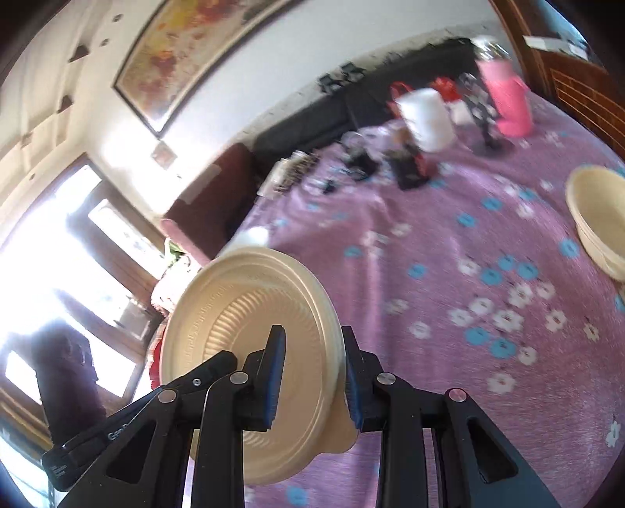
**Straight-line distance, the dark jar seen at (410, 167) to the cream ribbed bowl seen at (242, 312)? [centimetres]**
Approx. 30.1 cm.

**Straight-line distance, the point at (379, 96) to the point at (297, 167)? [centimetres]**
Approx. 93.9 cm.

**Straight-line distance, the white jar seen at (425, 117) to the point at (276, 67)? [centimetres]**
Approx. 156.7 cm.

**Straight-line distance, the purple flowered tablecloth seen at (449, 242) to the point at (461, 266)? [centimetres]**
Approx. 3.9 cm.

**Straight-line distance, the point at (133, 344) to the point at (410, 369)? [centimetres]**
Approx. 332.1 cm.

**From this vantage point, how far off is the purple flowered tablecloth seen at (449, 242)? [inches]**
Approx. 9.4 in.

